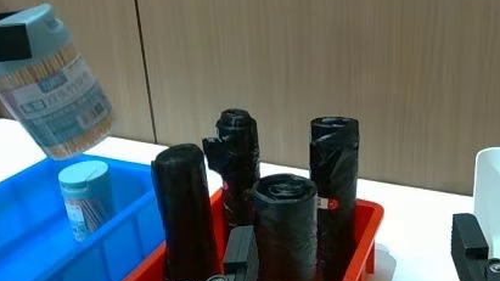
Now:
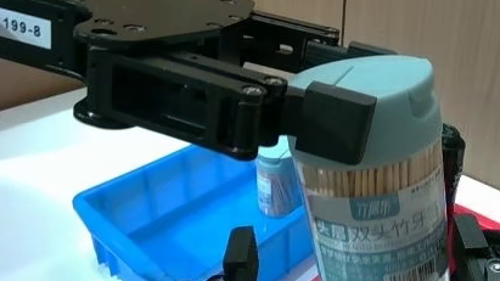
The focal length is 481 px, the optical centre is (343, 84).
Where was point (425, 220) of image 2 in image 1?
moved
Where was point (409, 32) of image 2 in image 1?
[206, 45]
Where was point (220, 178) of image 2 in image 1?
[26, 222]
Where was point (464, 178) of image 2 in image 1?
[283, 169]
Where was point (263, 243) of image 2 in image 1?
[74, 260]
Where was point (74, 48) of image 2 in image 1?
out of view
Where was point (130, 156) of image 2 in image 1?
out of view
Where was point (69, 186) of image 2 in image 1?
out of view
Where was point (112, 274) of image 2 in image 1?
out of view
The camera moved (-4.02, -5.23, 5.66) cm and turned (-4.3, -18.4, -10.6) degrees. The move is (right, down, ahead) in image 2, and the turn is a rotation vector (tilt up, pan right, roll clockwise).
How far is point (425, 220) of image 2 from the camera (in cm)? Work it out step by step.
Match in image 1: it moved, so can't triangulate
Depth by eye ≈ 15.3 cm
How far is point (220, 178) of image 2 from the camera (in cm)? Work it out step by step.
Match in image 1: (26, 222)
Lens distortion: small
With the camera's turn undone = (26, 222) rotated by (4.3, 18.4, 10.6) degrees = (203, 129)
Disparity in y = 129 - 178 = -49 px
Pixels from centre = 129 - 84 = 45 px
Depth = (focal length · move down - pixels from centre · move ahead) / disparity = (481 · (-5.23) - 45 · 5.66) / (-49) = (-2515.63 - 254.7) / (-49) = -2770.33 / (-49) = 56.5 cm
